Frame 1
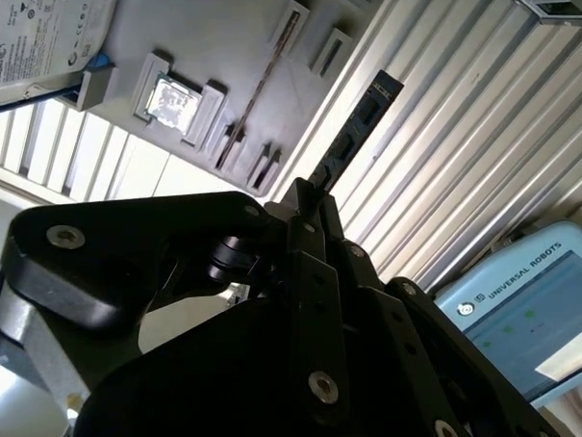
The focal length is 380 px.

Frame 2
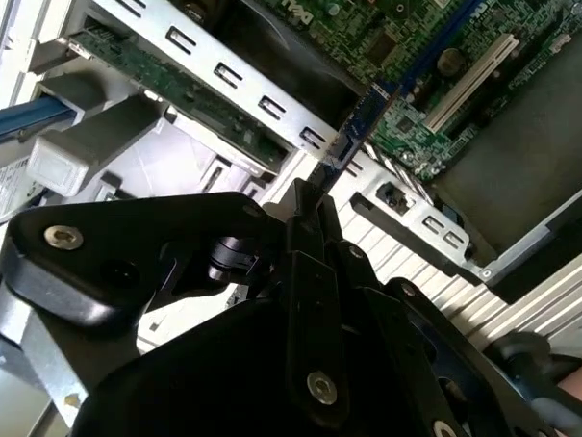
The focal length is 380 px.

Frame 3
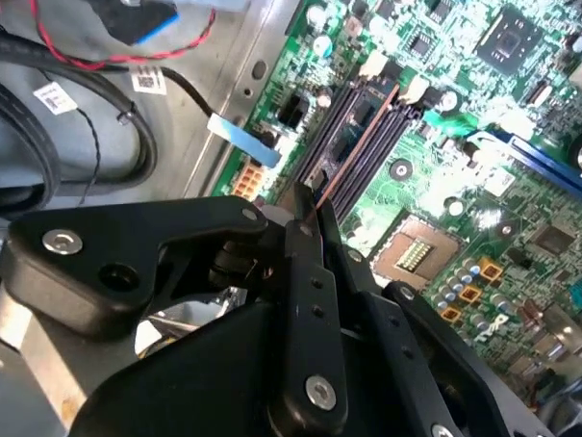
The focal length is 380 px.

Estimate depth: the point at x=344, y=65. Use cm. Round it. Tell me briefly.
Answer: Somewhere near 17 cm.
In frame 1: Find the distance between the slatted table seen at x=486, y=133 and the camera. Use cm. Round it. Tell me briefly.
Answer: It's roughly 33 cm from the lens.
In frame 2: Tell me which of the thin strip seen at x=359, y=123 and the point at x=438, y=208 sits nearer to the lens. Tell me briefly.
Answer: The thin strip seen at x=359, y=123 is the nearer one.
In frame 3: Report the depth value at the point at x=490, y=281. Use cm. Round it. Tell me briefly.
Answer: It's about 23 cm away.
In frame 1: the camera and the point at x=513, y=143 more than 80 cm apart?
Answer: no
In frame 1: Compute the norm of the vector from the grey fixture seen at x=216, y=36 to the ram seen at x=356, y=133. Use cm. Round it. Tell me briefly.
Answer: I'd say 21 cm.
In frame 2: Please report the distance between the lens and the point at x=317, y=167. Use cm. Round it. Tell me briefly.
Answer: Depth: 15 cm.
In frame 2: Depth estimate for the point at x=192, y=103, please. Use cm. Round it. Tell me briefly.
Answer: Roughly 27 cm.
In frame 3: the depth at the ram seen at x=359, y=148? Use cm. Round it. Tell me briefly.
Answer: Depth: 18 cm.
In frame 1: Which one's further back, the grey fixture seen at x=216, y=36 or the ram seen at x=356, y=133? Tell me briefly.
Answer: It would be the grey fixture.
